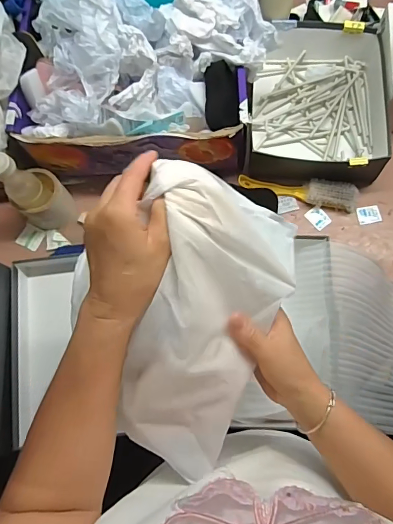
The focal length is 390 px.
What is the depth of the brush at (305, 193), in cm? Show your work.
Edges: (239, 175), (356, 199)
True span across the line of sight ≈ 23.5 cm
Span in pixels = sqrt((356 - 239)^2 + (199 - 175)^2) = 119 px
Distance = focal length * true span / span in pixels = 390 * 23.5 / 119 = 77.0 cm
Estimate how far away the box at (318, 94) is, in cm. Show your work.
Edges: (301, 22), (301, 183)
True span across the line of sight ≈ 32.5 cm
Span in pixels = 183 - 22 = 161 px
Distance = focal length * true span / span in pixels = 390 * 32.5 / 161 = 78.7 cm
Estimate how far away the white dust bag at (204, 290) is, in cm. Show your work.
Edges: (225, 183), (189, 482)
True span across the line of sight ≈ 27.9 cm
Span in pixels = sqrt((225 - 189)^2 + (482 - 183)^2) = 301 px
Distance = focal length * true span / span in pixels = 390 * 27.9 / 301 = 36.1 cm
